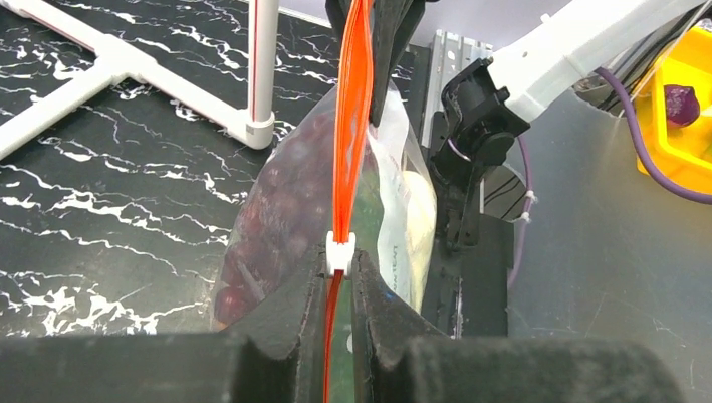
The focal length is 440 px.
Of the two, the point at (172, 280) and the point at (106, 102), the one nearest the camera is the point at (172, 280).
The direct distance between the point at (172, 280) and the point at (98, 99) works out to 25.1 cm.
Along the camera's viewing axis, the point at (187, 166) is 47.7 cm out.
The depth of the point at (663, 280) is 54.2 cm.
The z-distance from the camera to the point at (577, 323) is 48.1 cm.
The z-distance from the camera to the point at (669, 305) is 52.4 cm.
